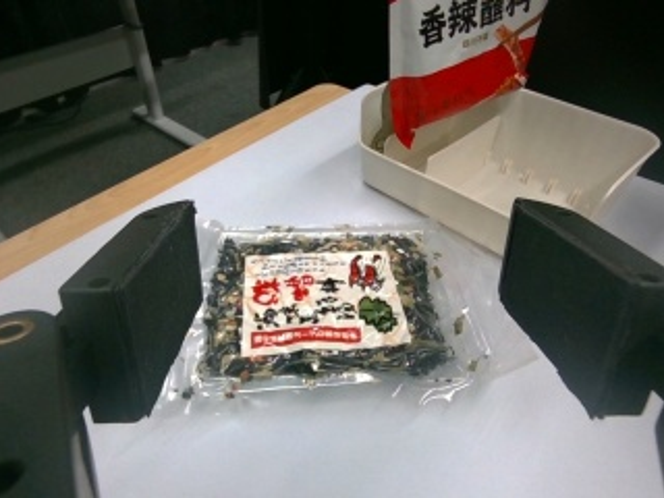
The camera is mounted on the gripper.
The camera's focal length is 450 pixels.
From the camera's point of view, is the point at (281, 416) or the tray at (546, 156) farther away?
The tray at (546, 156).

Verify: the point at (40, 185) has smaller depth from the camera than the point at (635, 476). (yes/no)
No.

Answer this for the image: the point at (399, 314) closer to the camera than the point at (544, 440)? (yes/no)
No.

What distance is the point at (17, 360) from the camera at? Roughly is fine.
6 cm.

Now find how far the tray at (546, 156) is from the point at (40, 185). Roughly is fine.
166 cm.

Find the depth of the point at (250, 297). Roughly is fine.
34 cm.

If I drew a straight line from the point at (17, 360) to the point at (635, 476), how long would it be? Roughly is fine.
33 cm.

